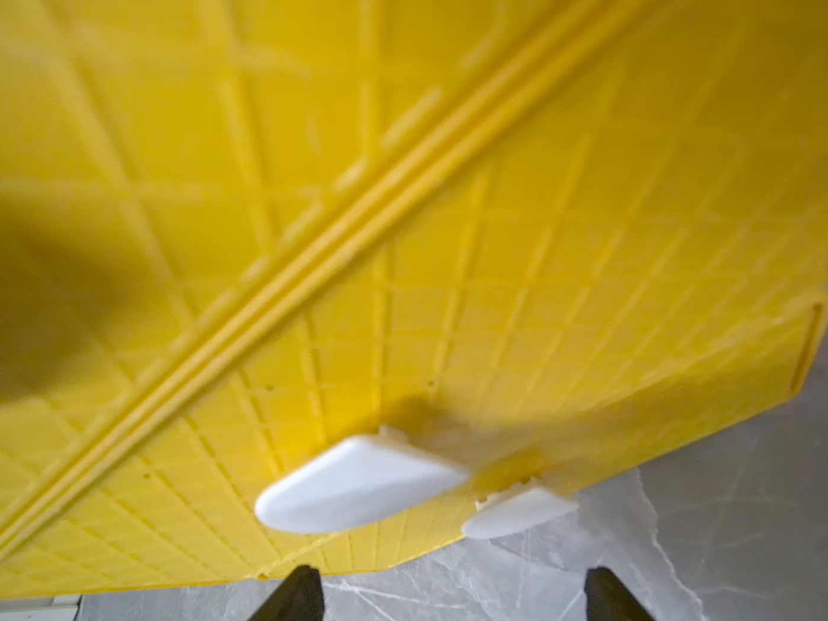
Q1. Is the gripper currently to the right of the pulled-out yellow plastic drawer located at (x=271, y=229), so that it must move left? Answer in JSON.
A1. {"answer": true}

